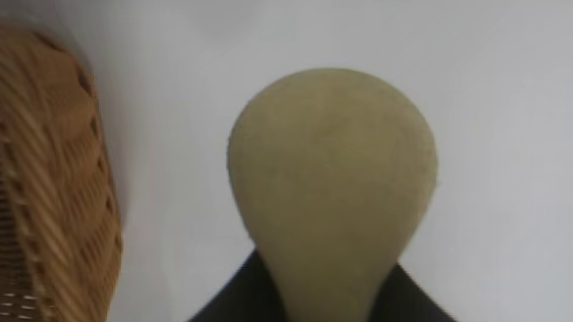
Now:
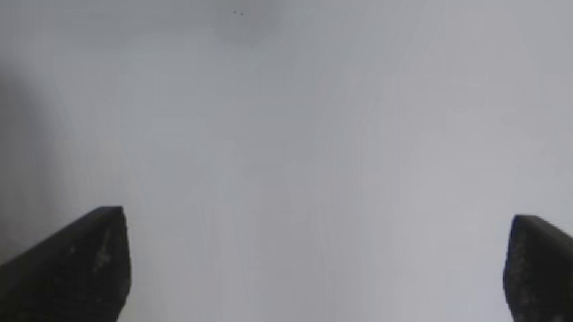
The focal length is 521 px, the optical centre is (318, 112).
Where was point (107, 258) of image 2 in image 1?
on the gripper
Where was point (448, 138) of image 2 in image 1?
out of view
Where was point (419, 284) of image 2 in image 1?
[555, 67]
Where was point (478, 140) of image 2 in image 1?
out of view
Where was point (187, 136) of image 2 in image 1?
out of view
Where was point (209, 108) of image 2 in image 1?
out of view
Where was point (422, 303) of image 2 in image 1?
[555, 91]
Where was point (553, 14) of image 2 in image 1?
out of view
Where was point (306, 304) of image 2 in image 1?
[404, 84]
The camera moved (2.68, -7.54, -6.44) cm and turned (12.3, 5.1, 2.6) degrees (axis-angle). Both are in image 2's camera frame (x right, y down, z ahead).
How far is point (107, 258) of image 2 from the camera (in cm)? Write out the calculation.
Same point in image 1: it moves with the camera, so can't triangulate
Depth by eye ≈ 10.9 cm
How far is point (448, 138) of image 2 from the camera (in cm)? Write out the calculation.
Same point in image 1: out of view, so can't triangulate
Depth by eye ≈ 30.9 cm
